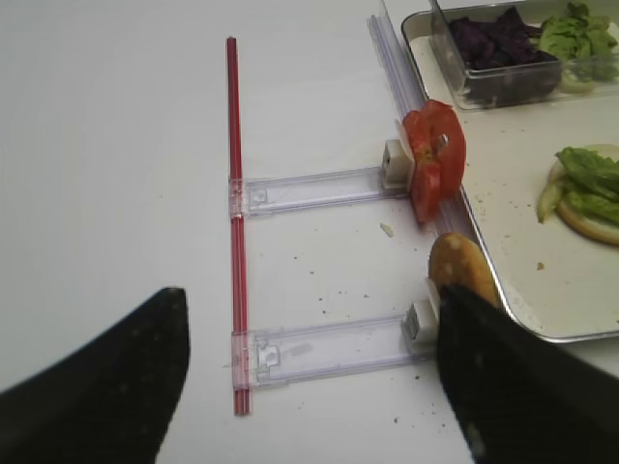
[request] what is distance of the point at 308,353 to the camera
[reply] 333 millimetres.
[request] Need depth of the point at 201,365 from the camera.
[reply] 330 millimetres.
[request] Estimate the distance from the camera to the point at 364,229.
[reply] 389 millimetres.
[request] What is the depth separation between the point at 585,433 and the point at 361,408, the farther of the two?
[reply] 251 millimetres.
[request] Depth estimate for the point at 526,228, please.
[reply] 380 millimetres.
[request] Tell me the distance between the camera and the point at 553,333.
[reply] 332 millimetres.
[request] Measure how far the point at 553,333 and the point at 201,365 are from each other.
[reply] 246 millimetres.
